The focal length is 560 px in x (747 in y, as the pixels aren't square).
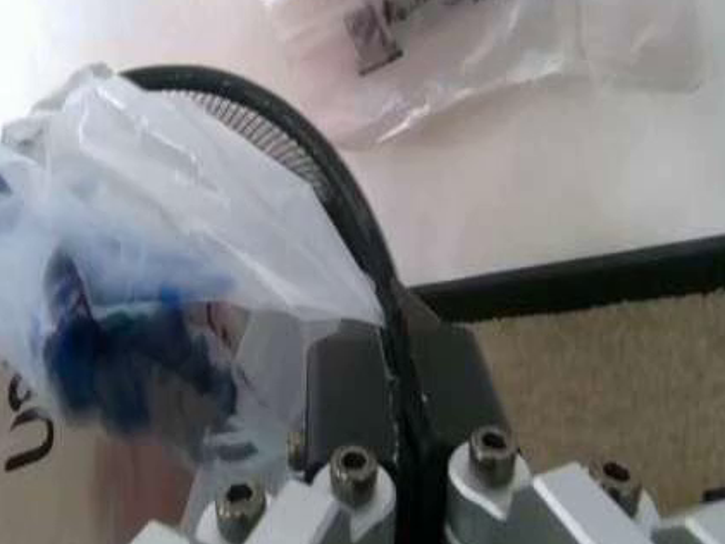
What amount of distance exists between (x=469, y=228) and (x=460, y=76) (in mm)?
150

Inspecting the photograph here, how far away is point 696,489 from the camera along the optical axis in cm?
46.1

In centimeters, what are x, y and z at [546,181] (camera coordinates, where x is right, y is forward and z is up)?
(16.2, 51.1, 5.9)

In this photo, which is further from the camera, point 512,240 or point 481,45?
point 512,240

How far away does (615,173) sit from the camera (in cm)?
49.0

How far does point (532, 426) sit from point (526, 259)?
12.4 centimetres

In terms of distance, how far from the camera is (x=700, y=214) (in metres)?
0.495

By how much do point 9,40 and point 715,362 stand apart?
0.720 metres

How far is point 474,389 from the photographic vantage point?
0.113 metres

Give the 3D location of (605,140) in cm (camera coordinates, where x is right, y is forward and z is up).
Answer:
(19.7, 47.4, 8.0)

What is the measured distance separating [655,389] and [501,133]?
22.3 centimetres

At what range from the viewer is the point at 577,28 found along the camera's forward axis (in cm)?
38.8

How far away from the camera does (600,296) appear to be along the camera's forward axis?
0.569m

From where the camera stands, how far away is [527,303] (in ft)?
1.969

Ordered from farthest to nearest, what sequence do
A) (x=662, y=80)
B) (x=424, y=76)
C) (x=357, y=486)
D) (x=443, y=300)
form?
(x=443, y=300) > (x=424, y=76) > (x=662, y=80) > (x=357, y=486)

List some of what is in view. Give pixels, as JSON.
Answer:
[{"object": "bag", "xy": [136, 240]}]

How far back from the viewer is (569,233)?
54.2 centimetres
